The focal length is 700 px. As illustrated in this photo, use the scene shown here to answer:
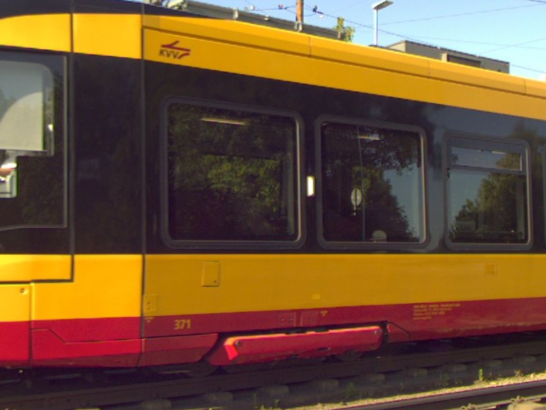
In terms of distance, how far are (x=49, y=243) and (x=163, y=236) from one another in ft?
3.19

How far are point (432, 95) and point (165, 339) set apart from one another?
4.09 meters

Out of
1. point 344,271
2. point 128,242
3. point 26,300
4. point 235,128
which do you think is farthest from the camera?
point 235,128

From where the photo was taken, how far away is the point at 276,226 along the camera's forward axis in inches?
271

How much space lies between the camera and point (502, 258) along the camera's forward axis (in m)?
8.59

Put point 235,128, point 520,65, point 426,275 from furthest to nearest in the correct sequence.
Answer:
point 520,65, point 235,128, point 426,275

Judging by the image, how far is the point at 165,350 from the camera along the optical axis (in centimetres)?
602

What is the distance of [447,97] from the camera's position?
8.23 meters

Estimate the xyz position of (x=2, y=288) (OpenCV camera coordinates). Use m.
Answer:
(-2.16, 0.64, 5.38)

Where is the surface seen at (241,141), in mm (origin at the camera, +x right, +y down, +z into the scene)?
(-435, -814, 9390)

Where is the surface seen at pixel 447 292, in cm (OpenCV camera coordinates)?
(193, 94, 804)

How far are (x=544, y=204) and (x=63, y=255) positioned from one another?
20.9 ft

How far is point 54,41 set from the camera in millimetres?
5660

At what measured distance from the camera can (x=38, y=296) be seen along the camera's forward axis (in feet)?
18.2

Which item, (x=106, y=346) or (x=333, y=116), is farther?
(x=333, y=116)

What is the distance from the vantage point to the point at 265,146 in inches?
378

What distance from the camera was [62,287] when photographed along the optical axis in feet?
18.3

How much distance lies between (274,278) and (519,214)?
7.22 m

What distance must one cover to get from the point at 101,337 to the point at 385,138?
6.05m

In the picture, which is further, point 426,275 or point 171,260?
point 426,275

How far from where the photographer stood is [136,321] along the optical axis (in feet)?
19.3

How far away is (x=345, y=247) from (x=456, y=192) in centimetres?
172

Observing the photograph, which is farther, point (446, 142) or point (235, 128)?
point (235, 128)
